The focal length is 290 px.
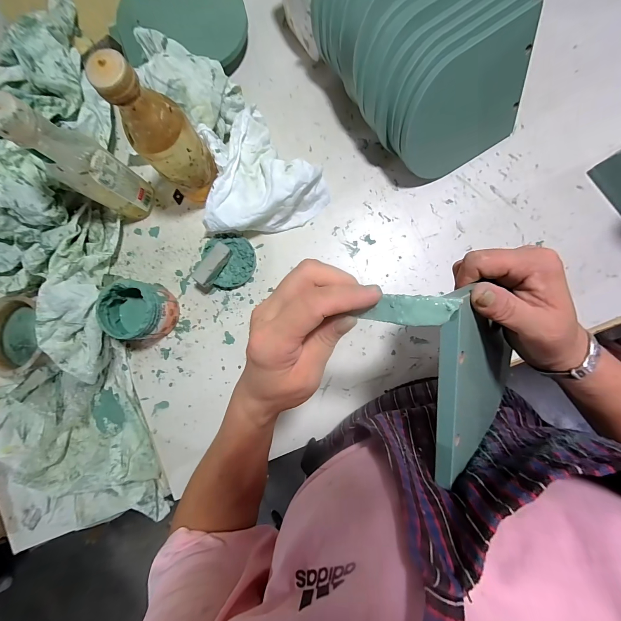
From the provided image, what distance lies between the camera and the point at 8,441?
0.49 metres

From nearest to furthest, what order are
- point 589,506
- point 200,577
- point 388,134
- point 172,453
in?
point 589,506 → point 200,577 → point 388,134 → point 172,453

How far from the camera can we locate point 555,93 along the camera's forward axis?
430 millimetres

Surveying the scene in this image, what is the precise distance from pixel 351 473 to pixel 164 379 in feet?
1.16

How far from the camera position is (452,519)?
0.587 ft

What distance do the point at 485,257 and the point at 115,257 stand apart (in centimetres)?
52.6

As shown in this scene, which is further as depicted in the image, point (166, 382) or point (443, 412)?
point (166, 382)

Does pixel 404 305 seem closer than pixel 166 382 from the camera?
Yes

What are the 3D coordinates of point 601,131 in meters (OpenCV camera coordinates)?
(0.428, -0.263, 0.422)

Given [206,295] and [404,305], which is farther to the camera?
[206,295]

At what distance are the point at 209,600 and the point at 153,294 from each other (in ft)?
1.11

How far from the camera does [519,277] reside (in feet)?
0.66

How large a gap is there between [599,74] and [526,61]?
7.43 inches

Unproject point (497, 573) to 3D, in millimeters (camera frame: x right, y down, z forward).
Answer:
(100, 140, 153)

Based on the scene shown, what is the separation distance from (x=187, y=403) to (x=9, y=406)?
12.55 inches

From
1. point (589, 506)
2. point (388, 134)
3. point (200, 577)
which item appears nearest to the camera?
point (589, 506)

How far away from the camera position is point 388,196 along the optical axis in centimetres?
44.3

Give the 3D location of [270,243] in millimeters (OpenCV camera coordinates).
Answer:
(-64, -106, 456)

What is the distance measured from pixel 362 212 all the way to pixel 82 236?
0.43 m

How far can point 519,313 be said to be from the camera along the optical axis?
0.18 metres

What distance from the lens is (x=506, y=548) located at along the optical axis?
0.16 m

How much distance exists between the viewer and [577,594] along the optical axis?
0.459 feet

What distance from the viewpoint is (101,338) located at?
0.44 meters
